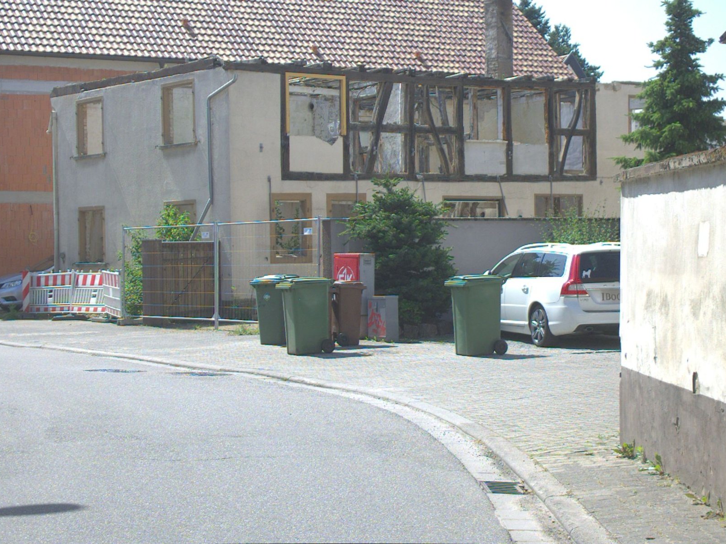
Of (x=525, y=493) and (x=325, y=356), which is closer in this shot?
(x=525, y=493)

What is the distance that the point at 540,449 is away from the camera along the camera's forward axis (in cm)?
1178

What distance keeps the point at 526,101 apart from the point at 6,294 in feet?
46.3

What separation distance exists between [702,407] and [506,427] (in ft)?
14.3

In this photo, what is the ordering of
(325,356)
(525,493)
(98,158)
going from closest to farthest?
(525,493) → (325,356) → (98,158)

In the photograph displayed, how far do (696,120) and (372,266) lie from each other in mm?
7193

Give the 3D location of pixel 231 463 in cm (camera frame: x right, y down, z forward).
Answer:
(-93, 135, 1095)

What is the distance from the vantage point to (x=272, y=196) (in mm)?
32142

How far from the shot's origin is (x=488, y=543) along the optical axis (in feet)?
27.0

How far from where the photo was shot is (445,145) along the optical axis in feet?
127

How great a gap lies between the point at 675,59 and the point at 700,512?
67.8ft

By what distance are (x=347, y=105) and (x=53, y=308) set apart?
8489mm

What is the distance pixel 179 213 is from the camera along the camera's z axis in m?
32.9

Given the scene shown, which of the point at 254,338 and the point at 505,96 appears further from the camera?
the point at 505,96

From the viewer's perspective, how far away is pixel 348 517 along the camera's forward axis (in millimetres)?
8866

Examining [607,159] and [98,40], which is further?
[98,40]

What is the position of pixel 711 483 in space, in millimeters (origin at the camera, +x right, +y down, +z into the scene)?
(1955, 1181, 8765)

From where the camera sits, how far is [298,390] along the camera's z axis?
17.0m

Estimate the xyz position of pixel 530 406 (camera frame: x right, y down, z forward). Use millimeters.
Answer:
(1589, 1273, 14773)

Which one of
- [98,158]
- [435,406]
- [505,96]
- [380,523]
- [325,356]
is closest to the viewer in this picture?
[380,523]

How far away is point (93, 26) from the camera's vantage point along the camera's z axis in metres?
43.4

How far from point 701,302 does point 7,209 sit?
114 feet

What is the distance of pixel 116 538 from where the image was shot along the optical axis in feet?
26.4
